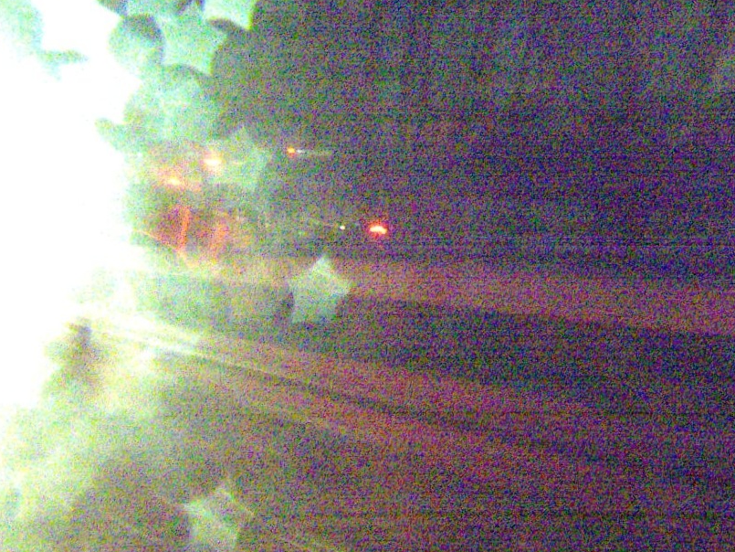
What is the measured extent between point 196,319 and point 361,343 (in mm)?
3096

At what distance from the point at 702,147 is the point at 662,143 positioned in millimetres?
2328

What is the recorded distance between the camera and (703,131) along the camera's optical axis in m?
16.9

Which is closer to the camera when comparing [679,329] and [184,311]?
[184,311]

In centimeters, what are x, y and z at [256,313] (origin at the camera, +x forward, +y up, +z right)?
(2000, -75, -228)

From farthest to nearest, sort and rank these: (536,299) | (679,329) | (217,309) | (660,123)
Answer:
1. (536,299)
2. (679,329)
3. (217,309)
4. (660,123)

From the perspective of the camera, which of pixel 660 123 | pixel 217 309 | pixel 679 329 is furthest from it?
pixel 679 329

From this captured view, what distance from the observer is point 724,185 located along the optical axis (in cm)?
2240

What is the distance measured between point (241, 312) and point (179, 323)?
14.6 feet

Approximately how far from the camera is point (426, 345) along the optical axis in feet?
53.0

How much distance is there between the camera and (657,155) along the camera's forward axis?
640 inches

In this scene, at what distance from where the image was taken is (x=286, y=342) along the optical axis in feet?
45.9

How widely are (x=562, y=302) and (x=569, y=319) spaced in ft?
22.4

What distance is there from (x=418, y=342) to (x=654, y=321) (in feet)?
44.1

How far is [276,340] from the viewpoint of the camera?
1413 cm

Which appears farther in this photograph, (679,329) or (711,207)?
(679,329)

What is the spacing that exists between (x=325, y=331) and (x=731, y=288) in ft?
99.4

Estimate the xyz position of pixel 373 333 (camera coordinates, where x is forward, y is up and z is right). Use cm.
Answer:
(1762, -103, 17)

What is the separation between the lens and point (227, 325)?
53.6ft

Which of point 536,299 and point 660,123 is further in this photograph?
point 536,299

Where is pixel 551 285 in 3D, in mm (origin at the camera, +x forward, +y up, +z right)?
(46402, -493, 9530)

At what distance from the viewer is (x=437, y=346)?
16.3 metres

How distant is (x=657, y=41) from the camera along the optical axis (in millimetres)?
15949
